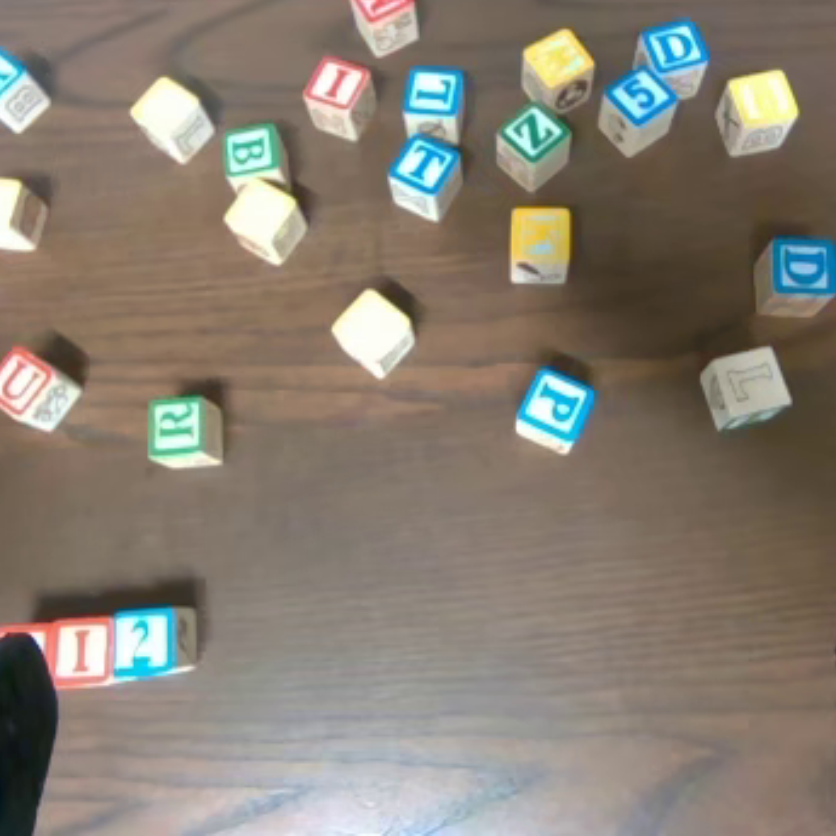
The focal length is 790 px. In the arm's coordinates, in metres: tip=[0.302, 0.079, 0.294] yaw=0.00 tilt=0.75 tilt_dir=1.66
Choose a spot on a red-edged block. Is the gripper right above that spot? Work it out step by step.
Red-edged block: at (81, 633)
Spot straight below the gripper: (488, 665)
Error right in the image ≈ -0.193 m
Error up in the image ≈ 0.014 m
Image right, in the arm's axes = (cos(yaw), sin(yaw)) = (cos(0.00), sin(0.00)) = (1.000, 0.000)
Image up, in the arm's axes = (-sin(yaw), cos(yaw)) = (0.000, 1.000)
Move = error right × image right + error up × image up = -0.193 × (1.000, 0.000) + 0.014 × (0.000, 1.000) = (-0.193, 0.014) m
Goal = tip + move = (0.302, 0.079) + (-0.193, 0.014) = (0.109, 0.093) m
Length of the move = √((-0.193)² + 0.014²) = 0.194 m
Lined up (within 0.02 m)? 0.194 ≥ 0.02, so no
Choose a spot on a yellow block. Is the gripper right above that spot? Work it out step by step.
Yellow block: at (560, 59)
Spot straight below the gripper: (488, 665)
Error right in the image ≈ 0.048 m
Error up in the image ≈ 0.320 m
Image right, in the arm's axes = (cos(yaw), sin(yaw)) = (cos(0.00), sin(0.00)) = (1.000, 0.000)
Image up, in the arm's axes = (-sin(yaw), cos(yaw)) = (0.000, 1.000)
Move = error right × image right + error up × image up = 0.048 × (1.000, 0.000) + 0.320 × (0.000, 1.000) = (0.048, 0.320) m
Goal = tip + move = (0.302, 0.079) + (0.048, 0.320) = (0.350, 0.399) m
Length of the move = √(0.048² + 0.320²) = 0.324 m
Lined up (within 0.02 m)? 0.324 ≥ 0.02, so no
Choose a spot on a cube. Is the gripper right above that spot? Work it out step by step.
Cube: at (742, 376)
Spot straight below the gripper: (488, 665)
Error right in the image ≈ 0.126 m
Error up in the image ≈ 0.133 m
Image right, in the arm's axes = (cos(yaw), sin(yaw)) = (cos(0.00), sin(0.00)) = (1.000, 0.000)
Image up, in the arm's axes = (-sin(yaw), cos(yaw)) = (0.000, 1.000)
Move = error right × image right + error up × image up = 0.126 × (1.000, 0.000) + 0.133 × (0.000, 1.000) = (0.126, 0.133) m
Goal = tip + move = (0.302, 0.079) + (0.126, 0.133) = (0.428, 0.212) m
Length of the move = √(0.126² + 0.133²) = 0.183 m
Lined up (within 0.02 m)? 0.183 ≥ 0.02, so no
